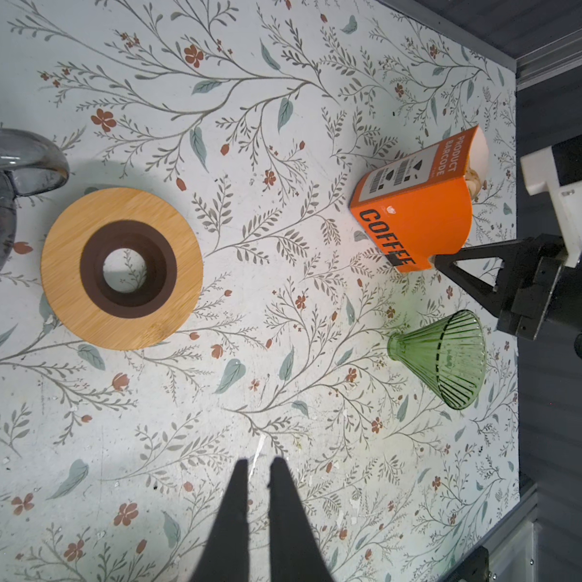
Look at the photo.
How much reach is still needed along the approach axis to get level with the orange COFFEE filter box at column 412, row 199? Reply in plain English.
Answer: Approximately 23.7 centimetres.
To center the orange COFFEE filter box on the gripper's axis, what sideways and vertical motion is required? Reply in plain English.
Answer: Go 14.3 centimetres right and 2.4 centimetres up.
